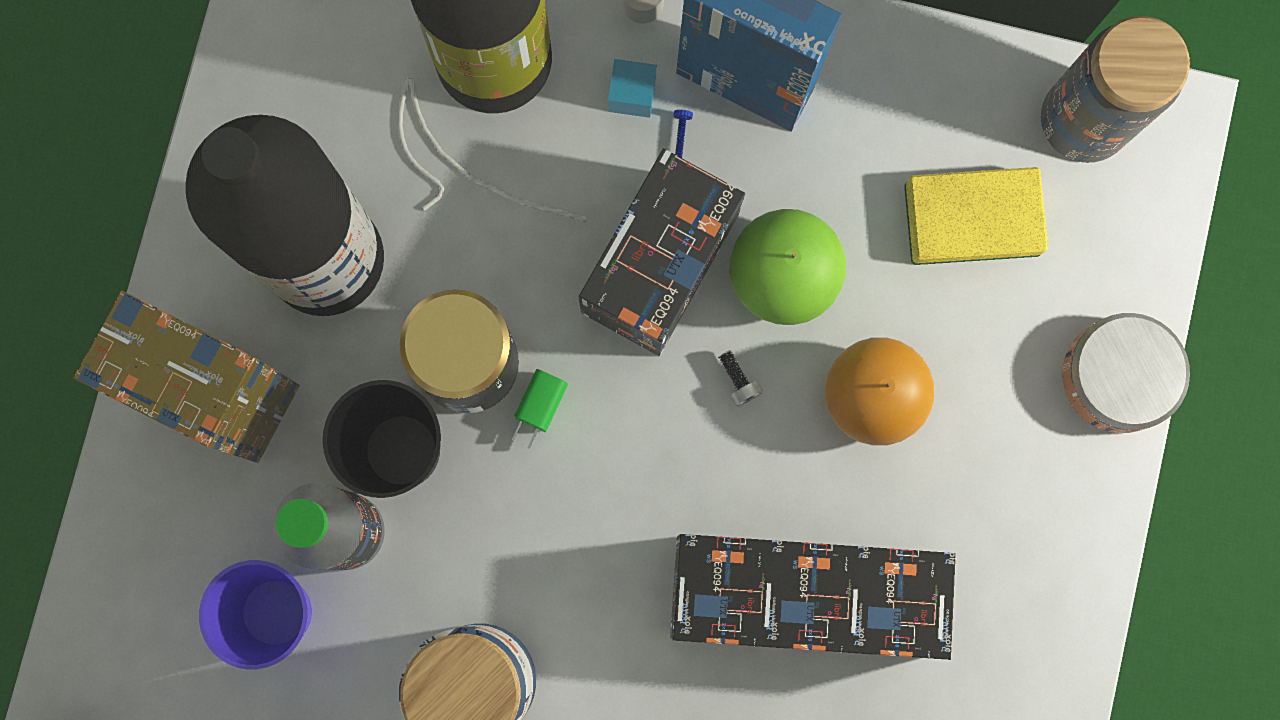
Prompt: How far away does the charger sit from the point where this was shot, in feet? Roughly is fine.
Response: Estimated at 4 feet.

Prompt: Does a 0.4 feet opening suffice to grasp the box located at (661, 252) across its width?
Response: Yep

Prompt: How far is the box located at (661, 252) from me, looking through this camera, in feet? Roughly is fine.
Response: About 4 feet from the camera.

